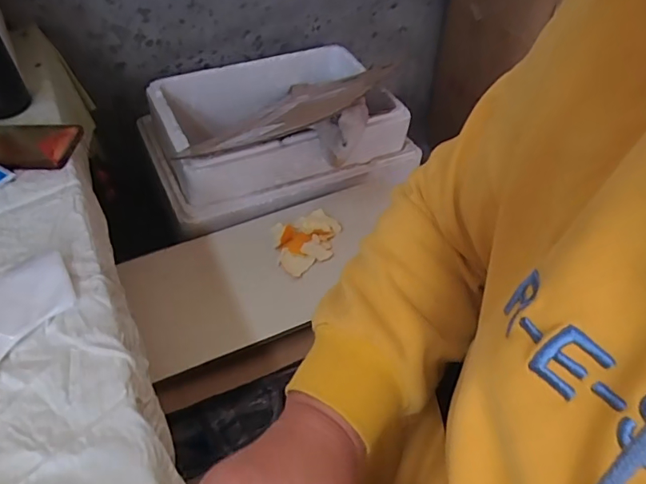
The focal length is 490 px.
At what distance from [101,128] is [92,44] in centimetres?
15.8

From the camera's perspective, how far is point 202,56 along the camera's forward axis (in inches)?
37.04

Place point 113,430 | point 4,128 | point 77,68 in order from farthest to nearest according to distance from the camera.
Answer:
point 77,68 > point 4,128 > point 113,430

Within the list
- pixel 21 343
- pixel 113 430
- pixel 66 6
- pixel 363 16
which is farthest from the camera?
pixel 363 16

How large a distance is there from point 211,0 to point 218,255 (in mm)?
463

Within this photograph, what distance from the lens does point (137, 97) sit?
0.94m

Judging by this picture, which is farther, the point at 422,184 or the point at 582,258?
the point at 422,184

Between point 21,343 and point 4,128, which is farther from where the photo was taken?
point 4,128

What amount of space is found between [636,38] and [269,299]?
25.57 inches

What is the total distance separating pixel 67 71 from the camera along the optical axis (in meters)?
0.82

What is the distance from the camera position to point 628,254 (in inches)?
6.13

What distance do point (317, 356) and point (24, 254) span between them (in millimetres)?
322

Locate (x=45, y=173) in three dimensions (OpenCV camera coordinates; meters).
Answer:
(-0.311, -0.077, 0.534)

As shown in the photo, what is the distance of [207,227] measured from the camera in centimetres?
80.3

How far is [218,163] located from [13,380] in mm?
461

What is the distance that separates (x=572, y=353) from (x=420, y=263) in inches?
6.58

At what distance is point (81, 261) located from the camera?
45.2 cm

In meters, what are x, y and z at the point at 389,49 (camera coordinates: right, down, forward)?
(0.156, -0.453, 1.154)

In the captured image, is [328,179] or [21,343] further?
[328,179]

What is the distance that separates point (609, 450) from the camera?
0.17 meters

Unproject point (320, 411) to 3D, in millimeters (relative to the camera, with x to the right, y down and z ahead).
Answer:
(-2, 104, 299)

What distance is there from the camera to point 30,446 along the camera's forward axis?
0.34 meters

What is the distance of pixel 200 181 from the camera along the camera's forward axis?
2.528 feet
